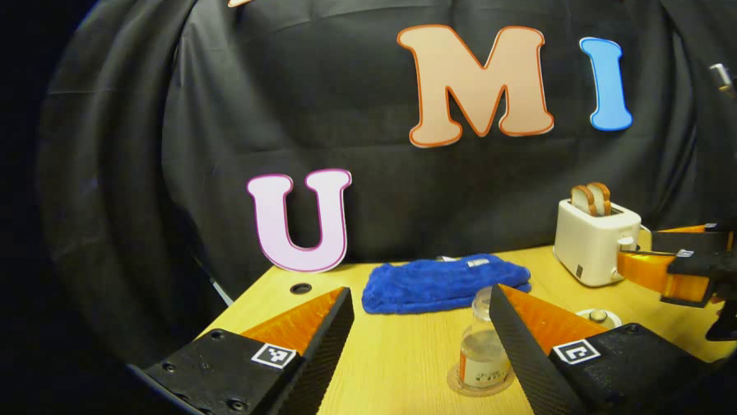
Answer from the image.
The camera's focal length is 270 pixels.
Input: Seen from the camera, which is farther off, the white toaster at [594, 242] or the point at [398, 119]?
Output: The point at [398, 119]
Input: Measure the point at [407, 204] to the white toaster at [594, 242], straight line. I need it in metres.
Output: 0.415 m
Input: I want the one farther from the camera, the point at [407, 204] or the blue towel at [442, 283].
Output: The point at [407, 204]
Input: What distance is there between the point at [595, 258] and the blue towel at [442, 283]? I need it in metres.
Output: 0.302 m
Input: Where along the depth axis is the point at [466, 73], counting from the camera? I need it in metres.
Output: 0.463 m
